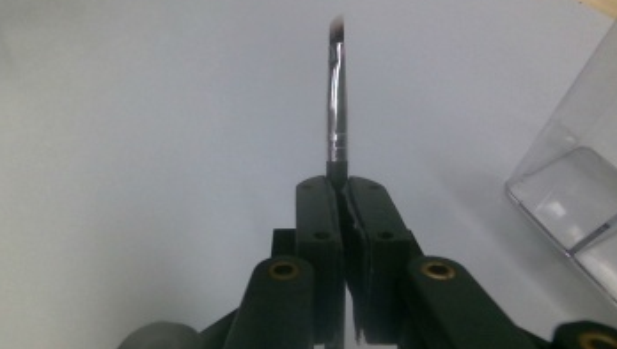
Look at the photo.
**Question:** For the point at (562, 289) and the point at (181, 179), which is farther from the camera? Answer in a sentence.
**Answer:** Comparing the point at (562, 289) with the point at (181, 179), the object at greater depth is the point at (181, 179).

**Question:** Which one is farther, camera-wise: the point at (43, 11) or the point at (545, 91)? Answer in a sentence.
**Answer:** In this photo, of the point at (43, 11) and the point at (545, 91), the more distant one is the point at (43, 11).

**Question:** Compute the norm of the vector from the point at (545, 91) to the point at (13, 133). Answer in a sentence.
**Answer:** Going straight from the point at (545, 91) to the point at (13, 133) covers 12.7 inches.

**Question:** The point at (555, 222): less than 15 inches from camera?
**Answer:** Yep

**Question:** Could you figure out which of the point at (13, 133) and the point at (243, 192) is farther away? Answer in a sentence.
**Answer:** Between the point at (13, 133) and the point at (243, 192), the greater distance from the camera belongs to the point at (13, 133).

